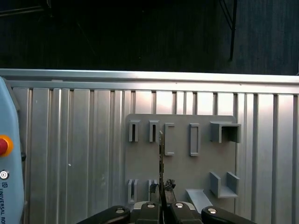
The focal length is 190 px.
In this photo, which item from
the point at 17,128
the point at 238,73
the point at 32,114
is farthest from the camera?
the point at 238,73

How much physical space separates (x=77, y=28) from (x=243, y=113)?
1.17 m

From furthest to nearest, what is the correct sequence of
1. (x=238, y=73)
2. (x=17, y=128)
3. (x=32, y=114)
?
(x=238, y=73) → (x=32, y=114) → (x=17, y=128)

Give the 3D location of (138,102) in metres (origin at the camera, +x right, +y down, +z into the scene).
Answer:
(-0.020, -0.023, 0.355)

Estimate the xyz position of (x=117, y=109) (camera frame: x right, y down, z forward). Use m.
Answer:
(-0.059, -0.010, 0.355)

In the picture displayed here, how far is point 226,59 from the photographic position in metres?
1.17

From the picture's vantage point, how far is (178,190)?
1.146 ft

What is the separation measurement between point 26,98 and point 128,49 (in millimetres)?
907

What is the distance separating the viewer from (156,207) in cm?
11.6

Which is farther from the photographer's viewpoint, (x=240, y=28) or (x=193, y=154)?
(x=240, y=28)

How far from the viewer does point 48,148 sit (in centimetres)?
35.3

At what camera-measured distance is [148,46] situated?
116.8 cm

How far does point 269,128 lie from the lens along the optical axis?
1.170 ft

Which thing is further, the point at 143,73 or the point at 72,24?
the point at 72,24

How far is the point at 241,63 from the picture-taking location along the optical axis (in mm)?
1167

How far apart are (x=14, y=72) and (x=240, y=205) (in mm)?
505

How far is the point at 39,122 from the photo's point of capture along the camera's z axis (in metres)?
0.35

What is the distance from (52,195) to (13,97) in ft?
0.64

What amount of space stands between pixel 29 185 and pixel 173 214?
35.3cm

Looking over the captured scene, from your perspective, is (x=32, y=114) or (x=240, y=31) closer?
(x=32, y=114)

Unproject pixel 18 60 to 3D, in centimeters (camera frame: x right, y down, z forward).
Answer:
(-83.4, -34.2, 116.7)

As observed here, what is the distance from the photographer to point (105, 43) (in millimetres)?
1169

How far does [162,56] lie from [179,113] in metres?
0.89
